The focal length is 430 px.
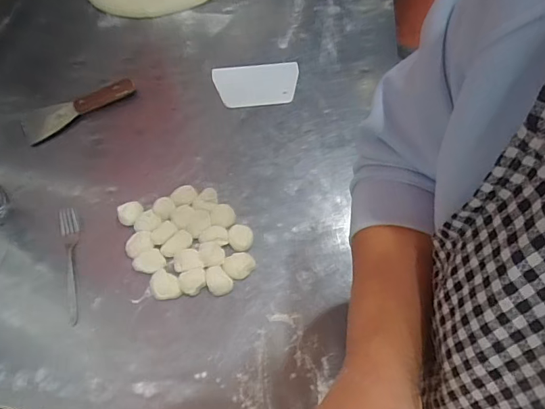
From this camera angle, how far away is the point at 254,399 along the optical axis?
47.5cm

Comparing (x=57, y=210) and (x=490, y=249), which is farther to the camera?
(x=57, y=210)

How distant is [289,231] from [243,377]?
19.8cm

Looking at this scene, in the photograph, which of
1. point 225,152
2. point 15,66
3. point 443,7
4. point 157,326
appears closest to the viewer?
point 443,7

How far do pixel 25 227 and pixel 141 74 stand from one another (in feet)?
1.067

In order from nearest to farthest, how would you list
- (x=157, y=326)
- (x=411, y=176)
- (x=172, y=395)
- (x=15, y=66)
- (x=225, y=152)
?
1. (x=411, y=176)
2. (x=172, y=395)
3. (x=157, y=326)
4. (x=225, y=152)
5. (x=15, y=66)

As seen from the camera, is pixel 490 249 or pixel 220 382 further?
pixel 220 382

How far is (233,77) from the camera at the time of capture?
77.6cm

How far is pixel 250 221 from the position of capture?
0.601 meters

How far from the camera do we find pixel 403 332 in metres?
0.265

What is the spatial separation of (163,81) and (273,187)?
1.013ft

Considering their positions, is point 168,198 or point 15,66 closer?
point 168,198

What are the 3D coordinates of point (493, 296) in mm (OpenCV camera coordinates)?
(110, 46, 212)

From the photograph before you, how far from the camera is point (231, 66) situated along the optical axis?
2.536ft

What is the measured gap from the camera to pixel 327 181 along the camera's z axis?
635mm

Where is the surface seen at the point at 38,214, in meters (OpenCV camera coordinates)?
(-0.334, 0.015, 0.610)

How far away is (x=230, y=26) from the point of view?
0.871m

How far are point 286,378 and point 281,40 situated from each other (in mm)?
614

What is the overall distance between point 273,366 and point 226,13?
69.7cm

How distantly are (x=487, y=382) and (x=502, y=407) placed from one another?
0.012 meters

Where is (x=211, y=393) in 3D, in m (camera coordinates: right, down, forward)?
(-0.069, 0.212, 0.480)

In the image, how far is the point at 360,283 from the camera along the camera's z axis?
0.972 feet

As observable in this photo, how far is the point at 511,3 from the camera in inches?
7.69
